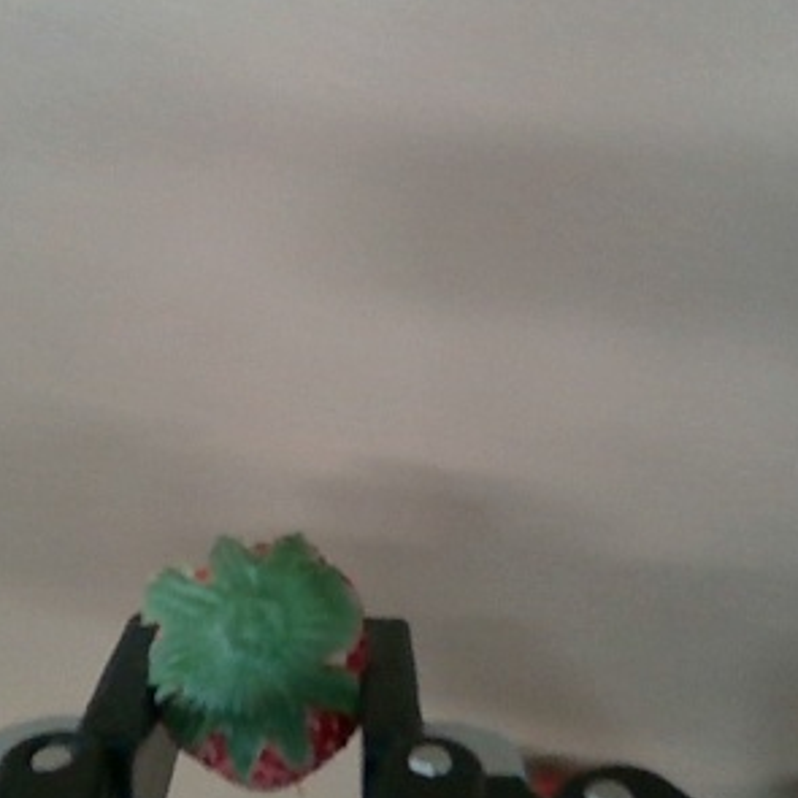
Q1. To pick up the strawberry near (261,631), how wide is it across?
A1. 2.9 centimetres

